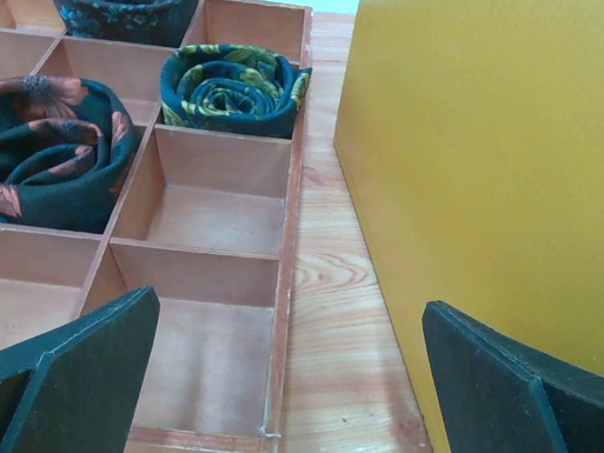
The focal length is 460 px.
Camera-to-surface at <144, 13> range?
1: 26.8 inches
2: 12.3 inches
3: 58.5 inches
4: 5.6 inches
2
I want the one farther from the camera, the surface at <576, 34> or the surface at <352, 120>.
1: the surface at <352, 120>
2: the surface at <576, 34>
1
Say the depth of the surface at <125, 287>.
1: 4.6 inches
2: 9.4 inches
2
